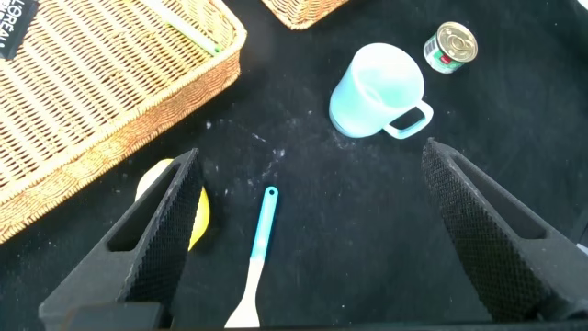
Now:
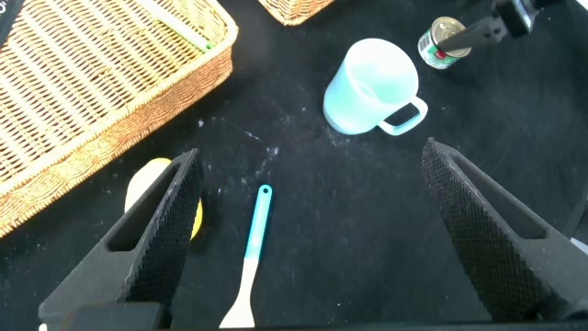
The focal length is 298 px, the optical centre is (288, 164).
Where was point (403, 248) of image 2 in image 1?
[408, 251]
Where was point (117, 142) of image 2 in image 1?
[127, 142]
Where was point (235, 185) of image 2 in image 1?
[242, 186]
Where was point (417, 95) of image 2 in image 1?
[423, 99]
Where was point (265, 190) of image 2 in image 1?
[272, 192]
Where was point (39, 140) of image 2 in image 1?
[52, 140]
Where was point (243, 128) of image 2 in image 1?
[250, 130]
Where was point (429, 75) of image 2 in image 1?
[435, 80]
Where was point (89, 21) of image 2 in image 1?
[101, 25]
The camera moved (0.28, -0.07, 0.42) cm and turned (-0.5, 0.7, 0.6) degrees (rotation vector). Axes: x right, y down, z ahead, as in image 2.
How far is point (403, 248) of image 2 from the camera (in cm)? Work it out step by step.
Match in image 1: (408, 251)
Lens distortion: small
Corrected for the turn = (408, 251) rotated by (0.5, -0.7, -0.6) degrees = (404, 247)
Disparity in x = 404 - 403 = 1 px, too small to triangulate
Depth ≈ 35.0 cm
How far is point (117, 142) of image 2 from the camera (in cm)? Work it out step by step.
Match in image 1: (127, 142)
Lens distortion: small
Corrected for the turn = (127, 142) rotated by (0.5, -0.7, -0.6) degrees = (122, 141)
Disparity in x = 122 - 117 = 5 px, too small to triangulate
Depth ≈ 28.6 cm
